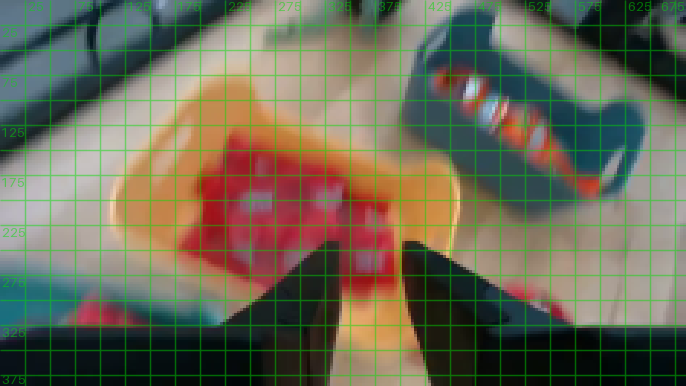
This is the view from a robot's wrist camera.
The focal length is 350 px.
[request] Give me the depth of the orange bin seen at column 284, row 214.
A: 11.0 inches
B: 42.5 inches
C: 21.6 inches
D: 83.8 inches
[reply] A
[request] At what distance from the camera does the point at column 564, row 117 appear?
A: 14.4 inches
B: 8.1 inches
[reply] A
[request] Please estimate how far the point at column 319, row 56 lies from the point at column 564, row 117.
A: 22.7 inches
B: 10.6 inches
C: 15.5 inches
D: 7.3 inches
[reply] B
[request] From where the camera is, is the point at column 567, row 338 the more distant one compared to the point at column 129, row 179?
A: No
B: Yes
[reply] A
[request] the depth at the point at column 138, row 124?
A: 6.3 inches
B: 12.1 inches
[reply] B
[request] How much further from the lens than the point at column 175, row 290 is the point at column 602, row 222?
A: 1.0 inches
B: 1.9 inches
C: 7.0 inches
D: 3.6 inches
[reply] D
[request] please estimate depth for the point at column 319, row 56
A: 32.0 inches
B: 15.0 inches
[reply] B
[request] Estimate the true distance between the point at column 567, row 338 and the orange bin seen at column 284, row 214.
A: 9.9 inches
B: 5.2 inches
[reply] A
